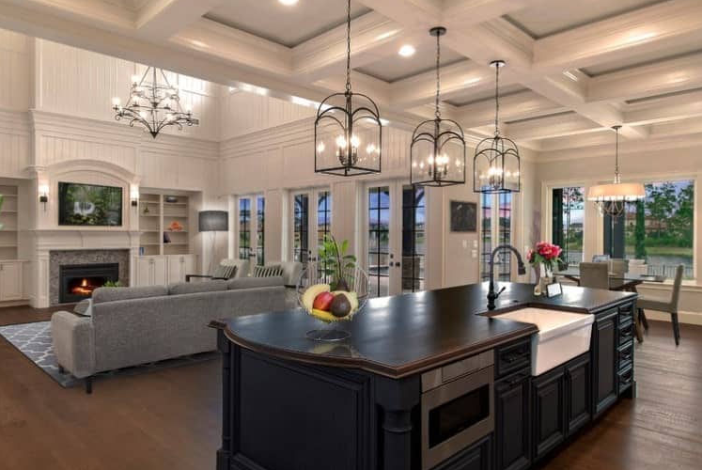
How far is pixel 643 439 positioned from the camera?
3.37 metres

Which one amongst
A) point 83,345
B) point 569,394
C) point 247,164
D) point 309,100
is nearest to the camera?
point 569,394

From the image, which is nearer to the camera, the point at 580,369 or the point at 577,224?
the point at 580,369

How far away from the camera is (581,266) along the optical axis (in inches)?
250

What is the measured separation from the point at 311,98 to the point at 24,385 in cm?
396

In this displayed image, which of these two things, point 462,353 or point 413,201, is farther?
point 413,201

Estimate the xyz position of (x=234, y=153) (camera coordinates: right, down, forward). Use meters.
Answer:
(-2.71, -1.88, 11.07)

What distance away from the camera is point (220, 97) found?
37.7 ft

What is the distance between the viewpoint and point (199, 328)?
16.5 ft

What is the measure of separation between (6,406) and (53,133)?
22.2ft

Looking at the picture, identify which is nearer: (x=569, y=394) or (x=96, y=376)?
(x=569, y=394)

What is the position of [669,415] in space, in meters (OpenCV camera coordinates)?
(2.48, 1.41, 3.80)

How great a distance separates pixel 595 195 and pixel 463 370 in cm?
581

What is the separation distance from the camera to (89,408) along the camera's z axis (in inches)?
148

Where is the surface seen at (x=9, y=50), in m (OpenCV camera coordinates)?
(-6.25, -3.38, 8.65)

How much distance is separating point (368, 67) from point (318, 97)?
637 millimetres

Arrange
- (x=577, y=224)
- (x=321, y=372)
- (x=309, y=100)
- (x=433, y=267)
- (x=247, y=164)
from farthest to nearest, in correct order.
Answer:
1. (x=247, y=164)
2. (x=577, y=224)
3. (x=433, y=267)
4. (x=309, y=100)
5. (x=321, y=372)

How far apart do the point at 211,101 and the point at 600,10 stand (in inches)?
366

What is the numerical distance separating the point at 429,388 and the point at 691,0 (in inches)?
145

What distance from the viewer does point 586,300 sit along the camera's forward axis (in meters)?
3.82

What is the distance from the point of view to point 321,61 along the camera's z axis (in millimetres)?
4440

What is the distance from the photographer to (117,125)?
994 cm

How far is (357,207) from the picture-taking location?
8300 mm
